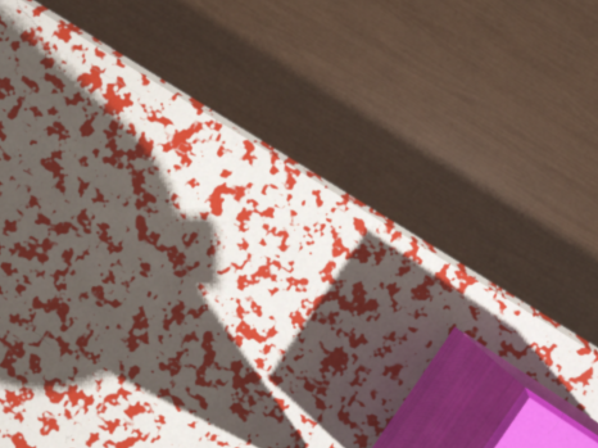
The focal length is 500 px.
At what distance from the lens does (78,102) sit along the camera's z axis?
0.504 feet

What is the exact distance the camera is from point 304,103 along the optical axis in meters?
0.964

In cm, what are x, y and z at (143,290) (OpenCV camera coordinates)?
(-4.8, 2.1, 15.6)

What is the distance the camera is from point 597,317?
0.977 meters

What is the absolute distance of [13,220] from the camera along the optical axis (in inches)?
6.14

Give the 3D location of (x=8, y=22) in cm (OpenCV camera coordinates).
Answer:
(-8.9, -6.2, 15.3)

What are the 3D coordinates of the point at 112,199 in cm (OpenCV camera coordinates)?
(-5.7, -0.8, 15.5)

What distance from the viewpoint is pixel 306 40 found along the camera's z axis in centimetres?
95.7

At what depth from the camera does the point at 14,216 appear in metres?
0.156

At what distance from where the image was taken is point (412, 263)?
155mm

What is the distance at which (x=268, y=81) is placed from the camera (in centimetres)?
96.2

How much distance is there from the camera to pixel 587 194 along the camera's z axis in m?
0.965

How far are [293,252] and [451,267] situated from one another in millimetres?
49

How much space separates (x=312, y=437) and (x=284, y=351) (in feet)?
0.093
